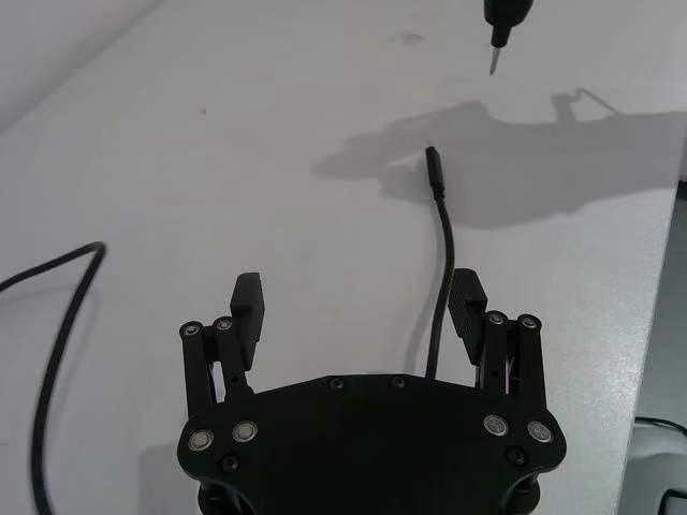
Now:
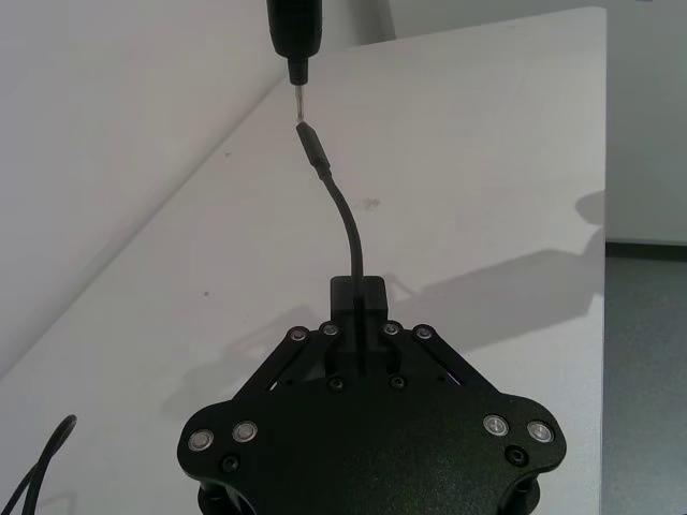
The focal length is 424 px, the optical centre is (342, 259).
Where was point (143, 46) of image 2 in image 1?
out of view
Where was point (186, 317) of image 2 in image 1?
[201, 137]
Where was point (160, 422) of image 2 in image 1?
[168, 237]
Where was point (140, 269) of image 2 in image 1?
[149, 82]
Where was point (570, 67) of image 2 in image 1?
out of view
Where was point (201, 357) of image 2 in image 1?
[217, 180]
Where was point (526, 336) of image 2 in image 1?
[589, 203]
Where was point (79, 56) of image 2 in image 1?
out of view
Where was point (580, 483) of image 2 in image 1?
[626, 348]
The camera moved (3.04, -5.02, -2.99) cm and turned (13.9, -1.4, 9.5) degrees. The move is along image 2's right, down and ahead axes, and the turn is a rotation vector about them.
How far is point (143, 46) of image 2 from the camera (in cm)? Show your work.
In image 1: out of view, so can't triangulate
Depth by eye ≈ 53.9 cm
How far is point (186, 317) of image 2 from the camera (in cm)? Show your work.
In image 1: (201, 137)
Lens distortion: small
With the camera's turn undone = (201, 137) rotated by (-13.9, 1.4, -9.5) degrees = (208, 266)
Shift in y = 266 − 317 = -51 px
Pixels from centre = 266 − 259 = 7 px
Depth = (focal length × move down − pixels from centre × move ahead) / shift = (424 × (-5.02) − 7 × (-2.99)) / (-51) = (-2128.48 − (-20.93)) / (-51) = -2107.55 / (-51) = 41.3 cm
